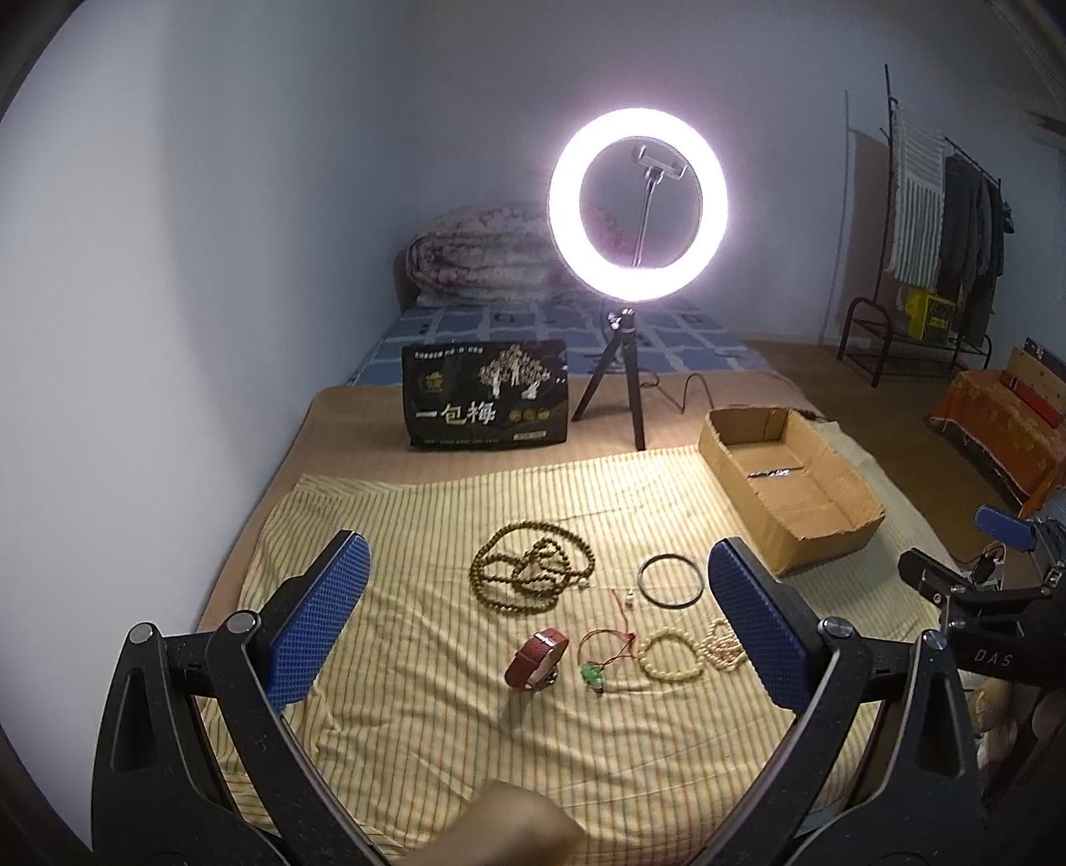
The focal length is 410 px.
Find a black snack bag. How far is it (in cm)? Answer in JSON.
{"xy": [468, 395], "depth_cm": 57.1}
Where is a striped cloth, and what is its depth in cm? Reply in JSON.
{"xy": [408, 717], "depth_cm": 26.4}
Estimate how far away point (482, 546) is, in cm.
43.7
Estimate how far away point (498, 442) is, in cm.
59.2
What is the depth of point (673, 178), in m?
0.447
